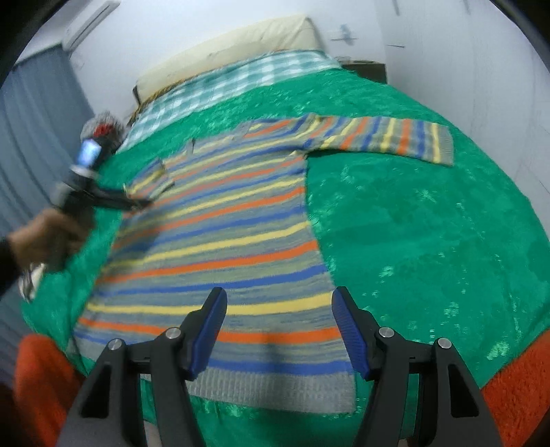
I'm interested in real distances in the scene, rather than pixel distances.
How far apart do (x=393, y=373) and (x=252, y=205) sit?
0.795 ft

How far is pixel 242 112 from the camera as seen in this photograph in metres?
0.63

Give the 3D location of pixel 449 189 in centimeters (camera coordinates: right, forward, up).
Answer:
(21.5, 19.8, 5.7)

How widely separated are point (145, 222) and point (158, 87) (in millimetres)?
1877

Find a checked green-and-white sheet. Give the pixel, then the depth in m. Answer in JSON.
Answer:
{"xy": [219, 85], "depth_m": 1.182}

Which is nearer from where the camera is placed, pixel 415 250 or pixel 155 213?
pixel 415 250

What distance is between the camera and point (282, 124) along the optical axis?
40.6 centimetres

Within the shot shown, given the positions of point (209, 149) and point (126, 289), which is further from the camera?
point (209, 149)

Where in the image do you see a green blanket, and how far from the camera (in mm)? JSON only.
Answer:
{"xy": [411, 223], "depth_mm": 192}

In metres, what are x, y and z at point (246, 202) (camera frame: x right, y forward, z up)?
(-0.042, 0.276, 0.043)

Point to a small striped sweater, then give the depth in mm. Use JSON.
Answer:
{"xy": [219, 248], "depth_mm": 236}

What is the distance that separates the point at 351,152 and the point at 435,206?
153 millimetres

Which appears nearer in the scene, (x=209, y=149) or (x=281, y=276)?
(x=281, y=276)

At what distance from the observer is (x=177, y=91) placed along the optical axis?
127.9cm

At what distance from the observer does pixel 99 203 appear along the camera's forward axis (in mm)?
209

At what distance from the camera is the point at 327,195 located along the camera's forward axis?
244mm

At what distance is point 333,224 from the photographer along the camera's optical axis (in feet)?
0.70

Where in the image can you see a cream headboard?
[226, 44]

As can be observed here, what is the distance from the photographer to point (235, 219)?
0.26 meters

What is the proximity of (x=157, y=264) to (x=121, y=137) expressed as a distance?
8.813ft

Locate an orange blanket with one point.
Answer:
(38, 382)

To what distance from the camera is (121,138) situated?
73.31 inches
